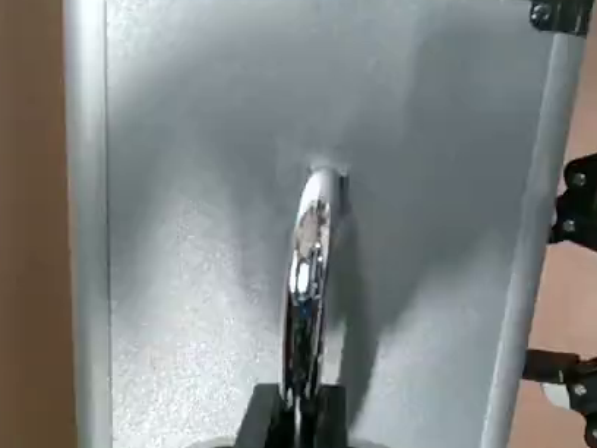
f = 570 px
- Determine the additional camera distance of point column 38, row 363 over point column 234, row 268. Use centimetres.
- 17.8 centimeters
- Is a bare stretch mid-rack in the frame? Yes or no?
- no
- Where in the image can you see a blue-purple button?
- can't see any blue-purple button
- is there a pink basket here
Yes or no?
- no
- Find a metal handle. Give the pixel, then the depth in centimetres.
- column 306, row 268, 13.3 centimeters
